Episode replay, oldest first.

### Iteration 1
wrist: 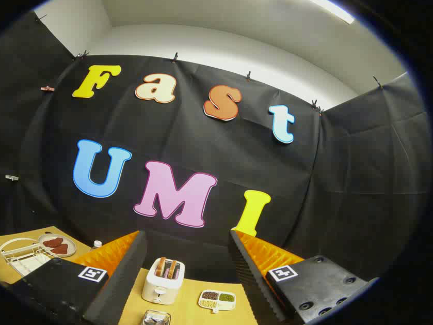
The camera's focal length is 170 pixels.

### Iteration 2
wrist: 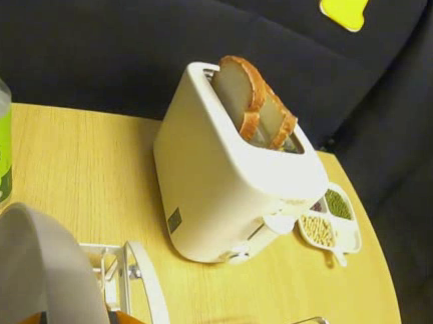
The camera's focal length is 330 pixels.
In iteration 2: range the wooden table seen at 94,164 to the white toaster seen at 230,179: 200 mm
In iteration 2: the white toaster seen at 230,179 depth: 280 mm
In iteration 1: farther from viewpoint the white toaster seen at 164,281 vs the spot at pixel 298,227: the spot at pixel 298,227
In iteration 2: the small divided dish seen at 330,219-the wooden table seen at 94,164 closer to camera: the wooden table
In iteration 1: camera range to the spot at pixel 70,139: 645 mm
